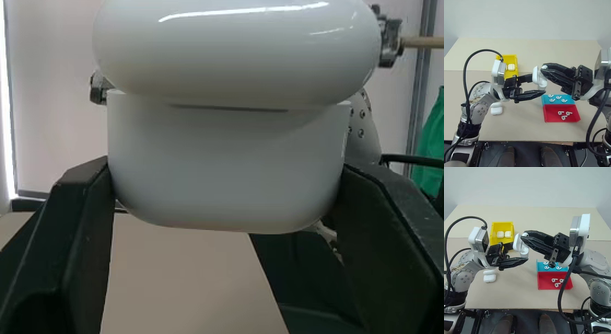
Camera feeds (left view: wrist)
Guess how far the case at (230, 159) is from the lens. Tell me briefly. About 8.9 cm.
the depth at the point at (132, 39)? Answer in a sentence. The camera is 6.9 cm from the point at (132, 39).
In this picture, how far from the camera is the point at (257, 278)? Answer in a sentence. It's about 50.7 cm away.
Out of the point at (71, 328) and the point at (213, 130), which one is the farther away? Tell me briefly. Looks like the point at (213, 130).
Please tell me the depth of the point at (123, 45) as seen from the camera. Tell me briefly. 7.0 cm.
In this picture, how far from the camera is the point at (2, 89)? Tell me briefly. Depth: 107.2 cm.
